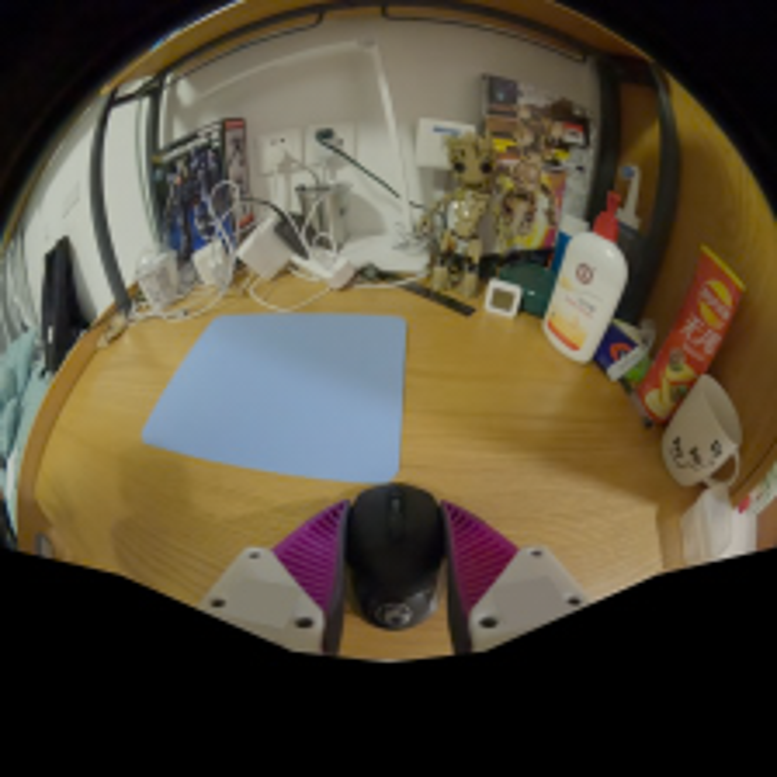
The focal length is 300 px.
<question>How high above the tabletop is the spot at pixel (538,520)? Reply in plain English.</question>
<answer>The spot at pixel (538,520) is 0 mm above the tabletop.</answer>
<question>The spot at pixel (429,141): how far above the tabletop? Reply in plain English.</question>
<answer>Measured up from the tabletop, the spot at pixel (429,141) is at 209 mm.</answer>
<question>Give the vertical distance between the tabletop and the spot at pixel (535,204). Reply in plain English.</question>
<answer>Measured up from the tabletop, the spot at pixel (535,204) is at 127 mm.</answer>
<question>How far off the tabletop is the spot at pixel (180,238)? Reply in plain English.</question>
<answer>Relative to the tabletop, the height of the spot at pixel (180,238) is 85 mm.</answer>
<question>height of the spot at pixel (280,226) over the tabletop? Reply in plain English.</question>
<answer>Relative to the tabletop, the height of the spot at pixel (280,226) is 89 mm.</answer>
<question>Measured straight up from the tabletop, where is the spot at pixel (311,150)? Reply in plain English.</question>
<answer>Measured up from the tabletop, the spot at pixel (311,150) is at 198 mm.</answer>
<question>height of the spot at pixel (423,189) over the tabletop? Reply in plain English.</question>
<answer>The spot at pixel (423,189) is 114 mm above the tabletop.</answer>
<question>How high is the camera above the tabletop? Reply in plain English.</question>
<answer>The camera is 207 mm above the tabletop.</answer>
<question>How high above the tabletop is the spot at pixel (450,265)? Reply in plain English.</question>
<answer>Measured up from the tabletop, the spot at pixel (450,265) is at 33 mm.</answer>
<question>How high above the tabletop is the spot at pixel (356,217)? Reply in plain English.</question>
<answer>The spot at pixel (356,217) is 56 mm above the tabletop.</answer>
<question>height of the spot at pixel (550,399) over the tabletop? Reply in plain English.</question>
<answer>The spot at pixel (550,399) is 0 mm above the tabletop.</answer>
